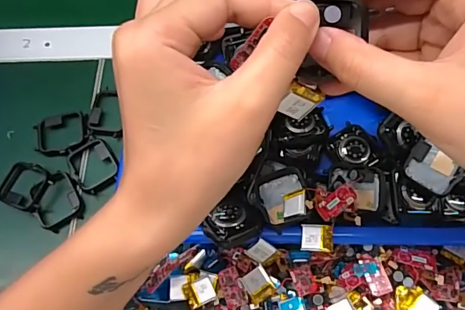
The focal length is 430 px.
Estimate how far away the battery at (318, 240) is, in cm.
29.6
